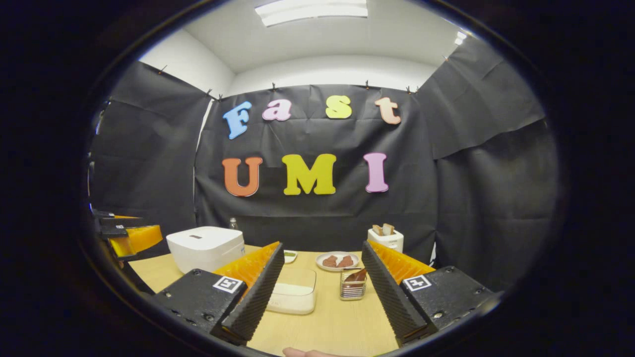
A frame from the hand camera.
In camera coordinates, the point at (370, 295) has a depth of 37 cm.
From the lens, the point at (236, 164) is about 101 cm away.
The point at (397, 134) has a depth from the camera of 104 cm.
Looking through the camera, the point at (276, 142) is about 107 cm away.
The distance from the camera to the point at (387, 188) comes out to 102 cm.
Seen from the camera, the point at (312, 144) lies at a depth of 107 cm.
